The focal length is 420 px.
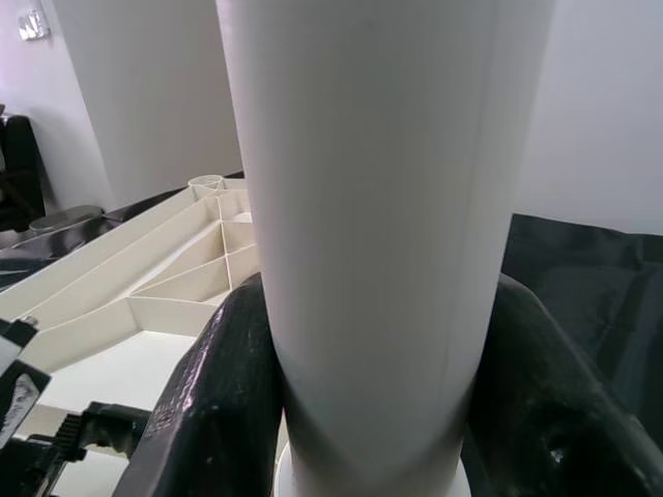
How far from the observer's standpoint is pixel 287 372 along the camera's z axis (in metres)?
0.065

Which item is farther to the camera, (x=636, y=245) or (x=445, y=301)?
(x=636, y=245)

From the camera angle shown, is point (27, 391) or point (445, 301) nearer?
point (445, 301)

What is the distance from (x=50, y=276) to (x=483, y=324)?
18.71 inches

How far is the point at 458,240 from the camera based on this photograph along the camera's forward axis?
0.053 metres

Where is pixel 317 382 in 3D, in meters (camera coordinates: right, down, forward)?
(-0.002, 0.021, 0.061)

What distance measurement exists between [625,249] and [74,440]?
532mm

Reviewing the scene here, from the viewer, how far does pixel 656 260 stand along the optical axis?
1.495 feet

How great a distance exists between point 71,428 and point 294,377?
0.187 meters

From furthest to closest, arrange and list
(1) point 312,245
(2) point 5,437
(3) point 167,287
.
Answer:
1. (3) point 167,287
2. (2) point 5,437
3. (1) point 312,245

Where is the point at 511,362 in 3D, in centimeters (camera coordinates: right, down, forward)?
(2.6, 1.7, 6.0)

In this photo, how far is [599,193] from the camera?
1.493 ft

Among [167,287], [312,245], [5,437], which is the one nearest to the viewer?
[312,245]

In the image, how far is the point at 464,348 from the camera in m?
0.060

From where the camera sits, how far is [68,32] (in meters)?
0.884

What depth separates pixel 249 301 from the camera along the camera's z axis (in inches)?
2.68

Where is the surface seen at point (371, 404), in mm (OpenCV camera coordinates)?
(6, 23, 60)

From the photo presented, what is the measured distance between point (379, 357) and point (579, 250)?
1.685 feet

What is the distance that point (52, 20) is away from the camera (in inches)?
35.06

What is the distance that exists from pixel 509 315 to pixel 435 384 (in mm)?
16

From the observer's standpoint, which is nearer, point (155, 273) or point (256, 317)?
point (256, 317)

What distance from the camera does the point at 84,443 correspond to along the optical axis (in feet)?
0.651
